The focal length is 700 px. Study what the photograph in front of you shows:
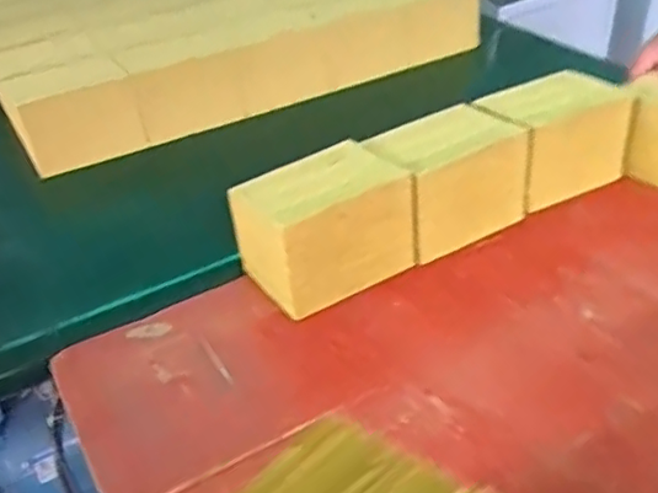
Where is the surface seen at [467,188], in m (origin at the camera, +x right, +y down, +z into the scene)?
(0.156, -0.065, 0.792)

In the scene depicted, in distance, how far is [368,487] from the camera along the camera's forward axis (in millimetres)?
271

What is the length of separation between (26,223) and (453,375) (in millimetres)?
605

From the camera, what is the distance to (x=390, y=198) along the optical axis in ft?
2.393

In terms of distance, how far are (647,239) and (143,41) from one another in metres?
0.838

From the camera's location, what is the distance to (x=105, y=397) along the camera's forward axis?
2.294 feet

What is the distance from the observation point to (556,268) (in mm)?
761

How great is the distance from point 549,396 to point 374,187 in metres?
0.258

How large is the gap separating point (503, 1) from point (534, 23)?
0.142 metres

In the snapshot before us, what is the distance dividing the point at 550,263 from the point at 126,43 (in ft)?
2.553

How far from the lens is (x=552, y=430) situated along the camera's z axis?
603 millimetres

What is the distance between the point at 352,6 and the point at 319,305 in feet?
2.125

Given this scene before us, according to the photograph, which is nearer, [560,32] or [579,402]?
[579,402]

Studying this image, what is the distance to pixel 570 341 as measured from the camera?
2.214ft

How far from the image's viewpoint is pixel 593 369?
2.134 ft

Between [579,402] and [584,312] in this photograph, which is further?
[584,312]

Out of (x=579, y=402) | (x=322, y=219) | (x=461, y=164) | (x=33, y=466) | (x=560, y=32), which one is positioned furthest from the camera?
(x=560, y=32)

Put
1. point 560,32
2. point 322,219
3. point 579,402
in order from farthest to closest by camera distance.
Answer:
point 560,32
point 322,219
point 579,402

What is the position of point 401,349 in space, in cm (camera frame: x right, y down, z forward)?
(7.1, 10.1, 69.6)

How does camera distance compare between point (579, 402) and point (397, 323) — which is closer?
point (579, 402)

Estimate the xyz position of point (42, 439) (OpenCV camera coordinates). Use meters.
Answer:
(-0.481, 0.323, 1.188)

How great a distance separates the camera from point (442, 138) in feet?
2.647

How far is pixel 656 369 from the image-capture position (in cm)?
65.2
